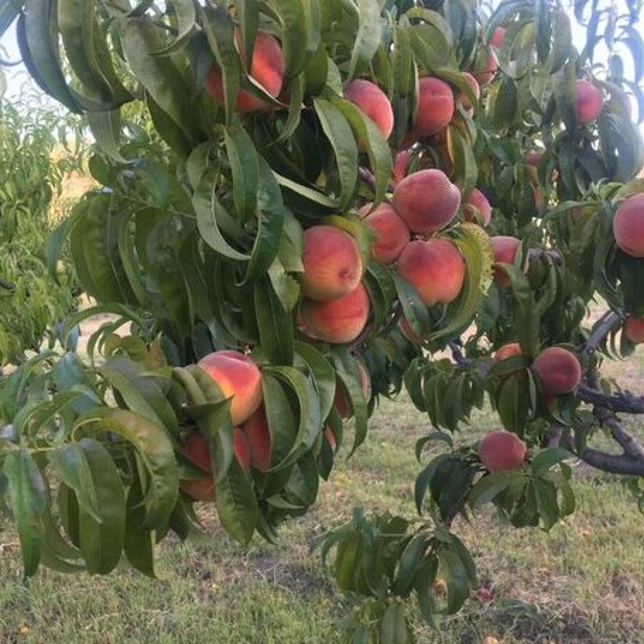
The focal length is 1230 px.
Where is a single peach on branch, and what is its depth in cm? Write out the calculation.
Pixel: (257, 71)
Edges: (219, 103), (281, 50)
Apparent size = √((281 - 219)² + (103 - 50)²) = 82 px
Actual size ≈ 8.0 cm
Distance from the camera = focal length × actual size / apparent size = 1230 × 8.0 / 82 = 120.0 cm
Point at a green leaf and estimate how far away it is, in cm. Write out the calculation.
Pixel: (110, 511)
Edges: (102, 445), (103, 574)
Apparent size = √((103 - 102)² + (574 - 445)²) = 129 px
Actual size ≈ 11.4 cm
Distance from the camera = focal length × actual size / apparent size = 1230 × 11.4 / 129 = 108.7 cm
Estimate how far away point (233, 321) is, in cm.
129.5
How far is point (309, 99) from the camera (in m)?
1.25
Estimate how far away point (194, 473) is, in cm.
117.1
